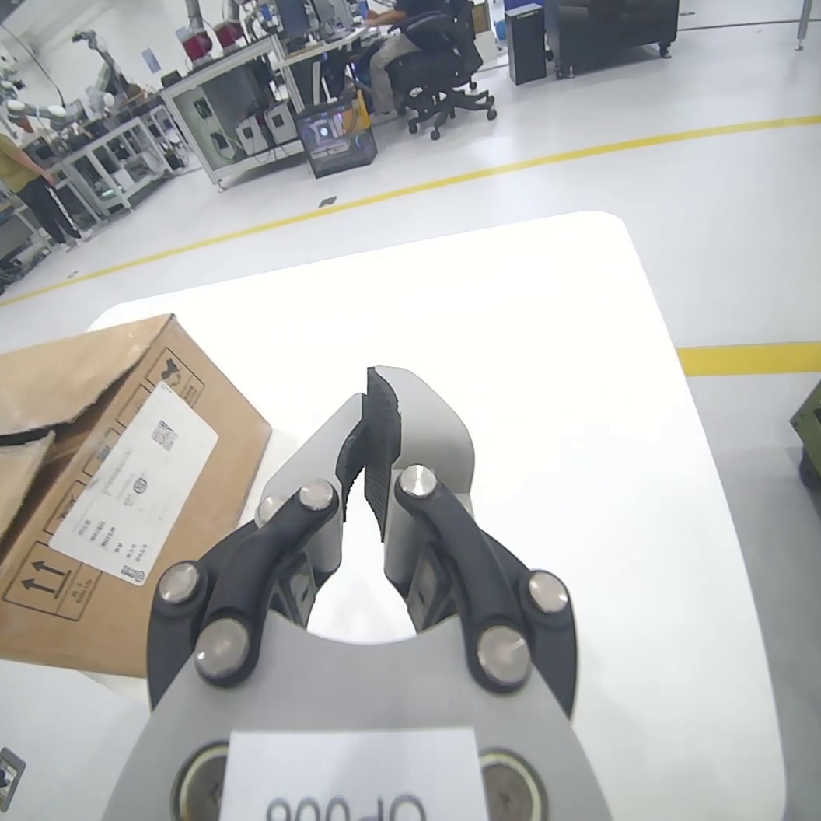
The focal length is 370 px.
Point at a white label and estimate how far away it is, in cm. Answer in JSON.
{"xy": [121, 520], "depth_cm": 24.6}
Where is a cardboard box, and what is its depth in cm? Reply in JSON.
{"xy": [48, 428], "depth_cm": 24.5}
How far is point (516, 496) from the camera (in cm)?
27.7
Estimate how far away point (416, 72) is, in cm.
247.1
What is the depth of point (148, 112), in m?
4.081
